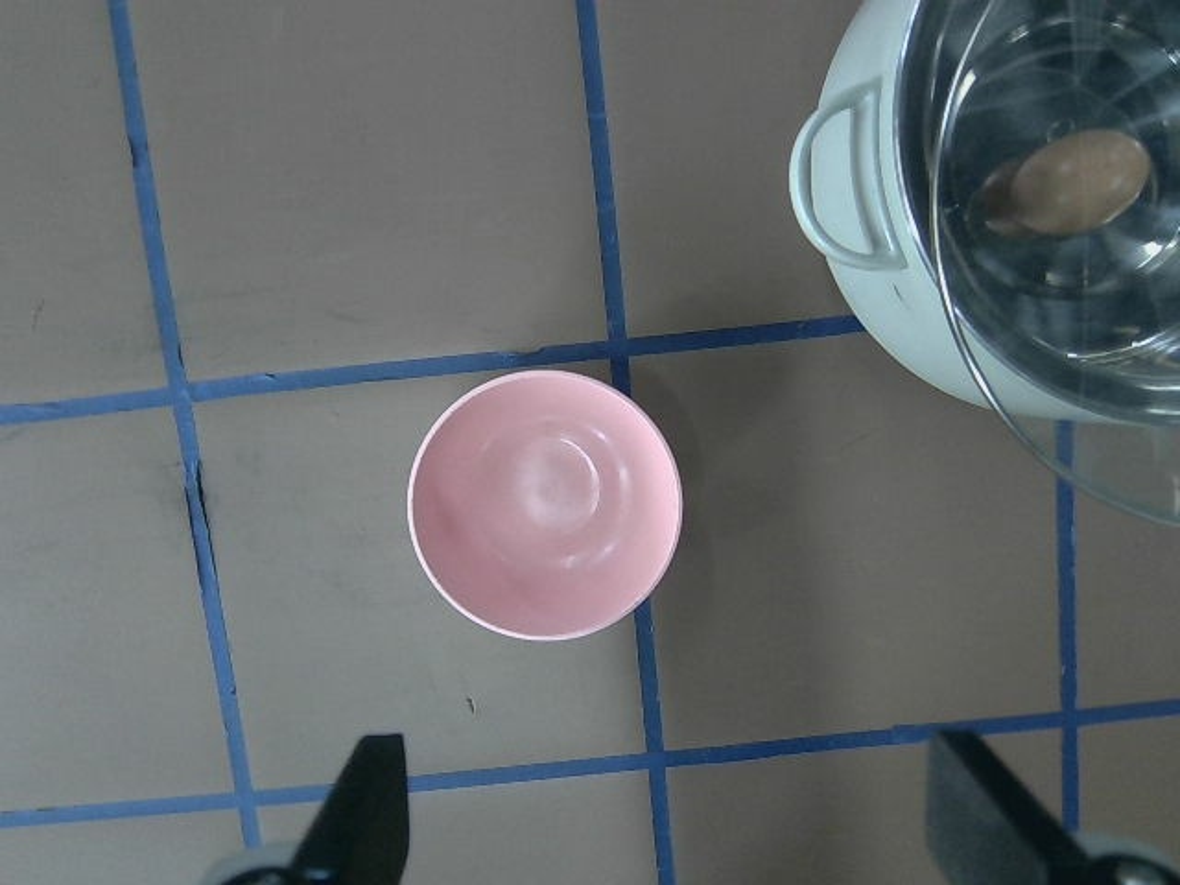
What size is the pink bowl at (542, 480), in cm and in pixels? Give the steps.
Actual size ≈ 13.3 cm
Opposite edges: (408, 505), (681, 505)
Size in pixels = 681 - 408 = 273 px
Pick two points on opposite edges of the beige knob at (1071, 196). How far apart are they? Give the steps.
Actual size ≈ 4.4 cm
Opposite edges: (1047, 146), (1088, 231)
Size in pixels = √((1088 - 1047)² + (231 - 146)²) = 94 px
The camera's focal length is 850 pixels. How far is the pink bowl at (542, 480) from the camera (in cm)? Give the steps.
Depth = focal length · actual size / size in pixels = 850 · 13.3 / 273 = 41.4 cm
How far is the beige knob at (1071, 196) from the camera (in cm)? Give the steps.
Depth = focal length · actual size / size in pixels = 850 · 4.4 / 94 = 39.8 cm
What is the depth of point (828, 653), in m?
0.482
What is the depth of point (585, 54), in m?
0.438
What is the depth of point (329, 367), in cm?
46.0
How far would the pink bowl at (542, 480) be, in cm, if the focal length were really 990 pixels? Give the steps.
Depth = focal length · actual size / size in pixels = 990 · 13.3 / 273 = 48.2 cm
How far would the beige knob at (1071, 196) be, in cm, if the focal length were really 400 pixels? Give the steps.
Depth = focal length · actual size / size in pixels = 400 · 4.4 / 94 = 18.7 cm
